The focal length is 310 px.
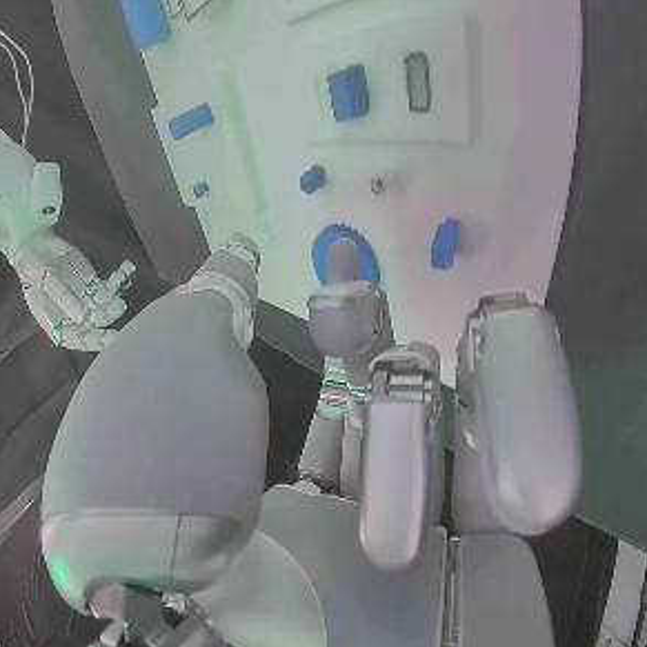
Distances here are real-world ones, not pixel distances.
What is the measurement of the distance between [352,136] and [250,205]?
13.1 cm

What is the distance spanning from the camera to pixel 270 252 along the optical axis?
12.48 inches

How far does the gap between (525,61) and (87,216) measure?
127.5cm

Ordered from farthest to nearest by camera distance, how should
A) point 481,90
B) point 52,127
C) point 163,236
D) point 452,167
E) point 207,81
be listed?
point 52,127, point 163,236, point 207,81, point 452,167, point 481,90

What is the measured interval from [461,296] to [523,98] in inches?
4.25

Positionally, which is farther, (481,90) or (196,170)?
(196,170)

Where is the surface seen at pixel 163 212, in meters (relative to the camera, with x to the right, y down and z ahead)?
(-0.276, -0.157, 0.464)

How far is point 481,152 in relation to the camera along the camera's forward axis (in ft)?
0.46

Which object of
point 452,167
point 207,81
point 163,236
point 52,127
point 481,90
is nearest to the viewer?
point 481,90

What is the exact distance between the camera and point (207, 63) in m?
0.21

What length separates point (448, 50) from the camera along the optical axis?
0.12m

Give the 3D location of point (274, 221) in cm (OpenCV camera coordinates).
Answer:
(-4.6, -8.0, 28.3)

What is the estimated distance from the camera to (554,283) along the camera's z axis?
150 mm

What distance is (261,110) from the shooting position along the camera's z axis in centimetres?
21.3

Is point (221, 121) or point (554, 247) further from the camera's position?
point (221, 121)

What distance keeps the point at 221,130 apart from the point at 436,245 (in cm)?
19.8

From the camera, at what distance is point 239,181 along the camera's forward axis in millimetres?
261

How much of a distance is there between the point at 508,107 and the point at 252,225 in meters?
0.26

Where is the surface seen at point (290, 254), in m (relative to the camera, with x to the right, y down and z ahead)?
(-0.033, -0.056, 0.297)

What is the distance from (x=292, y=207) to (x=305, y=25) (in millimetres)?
125

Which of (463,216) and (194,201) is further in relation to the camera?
(194,201)

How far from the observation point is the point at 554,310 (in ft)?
0.52

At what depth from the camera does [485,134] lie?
133mm
